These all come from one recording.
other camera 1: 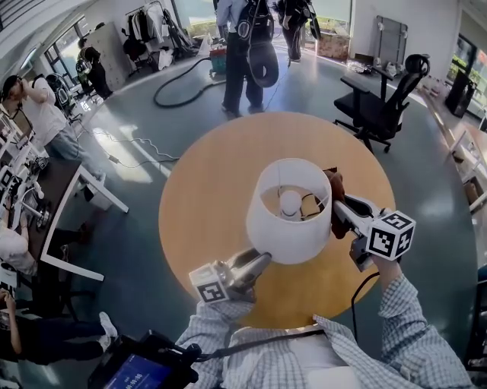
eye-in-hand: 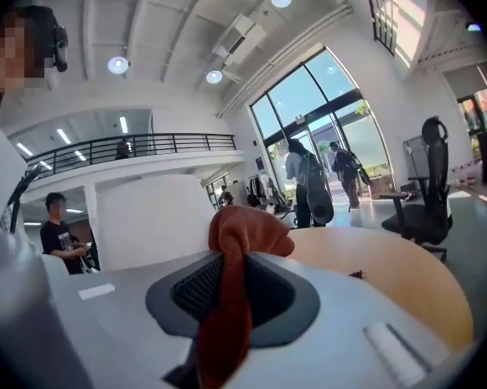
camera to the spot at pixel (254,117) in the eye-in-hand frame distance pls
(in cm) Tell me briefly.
Maybe 419 cm.
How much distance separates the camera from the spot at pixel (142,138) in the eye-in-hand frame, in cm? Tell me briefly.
Maybe 305 cm.
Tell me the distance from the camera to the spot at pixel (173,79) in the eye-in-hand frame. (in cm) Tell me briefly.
Roughly 343 cm.
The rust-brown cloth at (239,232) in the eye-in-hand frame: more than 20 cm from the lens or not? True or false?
False.
